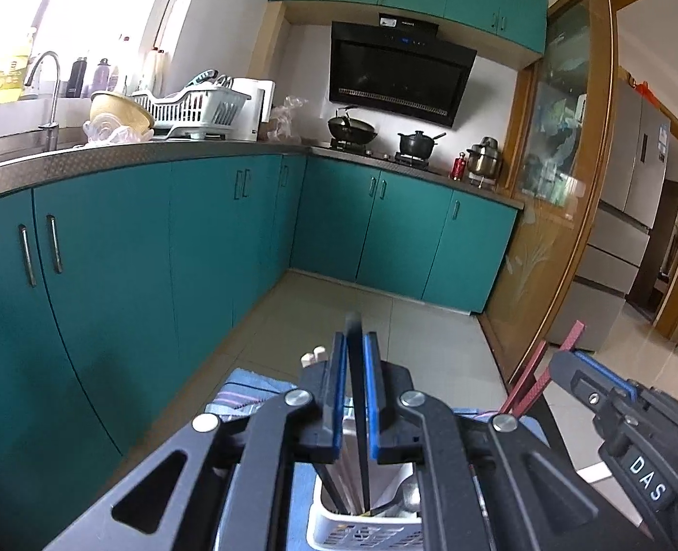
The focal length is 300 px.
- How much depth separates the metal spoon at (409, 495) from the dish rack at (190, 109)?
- ~1.9 feet
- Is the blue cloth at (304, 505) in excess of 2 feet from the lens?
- no
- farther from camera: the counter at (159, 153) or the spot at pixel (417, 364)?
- the spot at pixel (417, 364)
